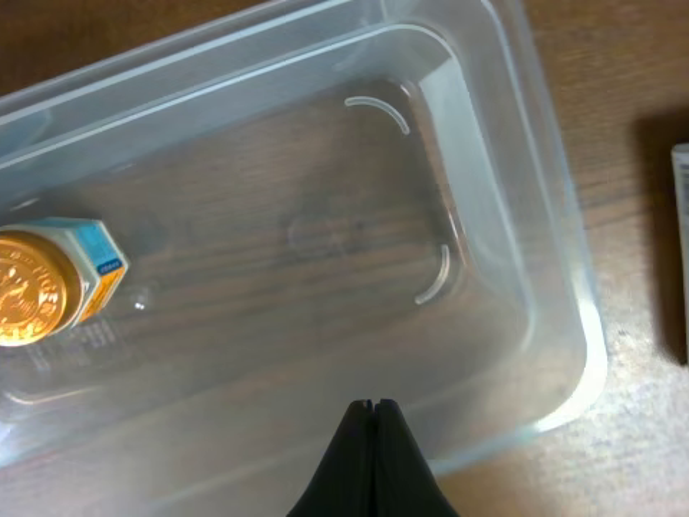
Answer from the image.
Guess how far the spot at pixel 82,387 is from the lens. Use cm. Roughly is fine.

23 centimeters

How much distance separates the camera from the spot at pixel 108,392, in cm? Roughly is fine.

23 centimeters

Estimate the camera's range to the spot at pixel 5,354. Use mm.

227 millimeters

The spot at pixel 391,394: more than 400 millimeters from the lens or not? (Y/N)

N

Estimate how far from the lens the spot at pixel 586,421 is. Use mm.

244 millimeters

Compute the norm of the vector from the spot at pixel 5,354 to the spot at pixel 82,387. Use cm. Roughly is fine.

4 centimeters

